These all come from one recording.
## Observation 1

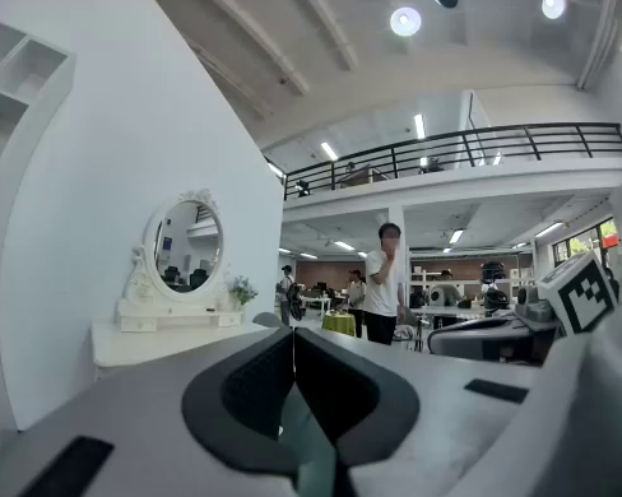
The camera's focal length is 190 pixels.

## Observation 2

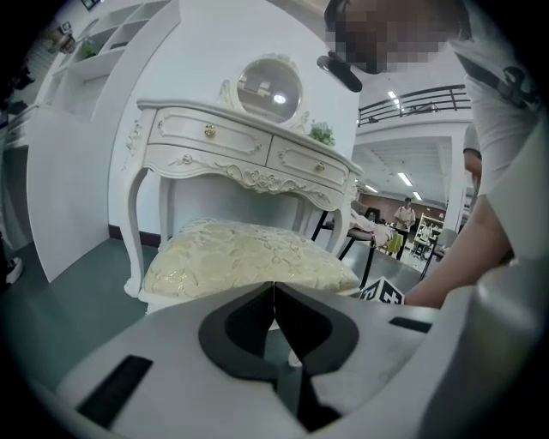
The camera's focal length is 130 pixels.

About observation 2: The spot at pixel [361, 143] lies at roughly 246.2 centimeters from the camera.
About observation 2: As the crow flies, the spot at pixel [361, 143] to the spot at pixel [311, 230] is 298.2 centimeters.
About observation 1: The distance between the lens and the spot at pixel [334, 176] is 361.2 centimeters.
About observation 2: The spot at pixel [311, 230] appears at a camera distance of 99.1 centimeters.
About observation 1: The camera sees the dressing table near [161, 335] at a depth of 71.9 centimeters.
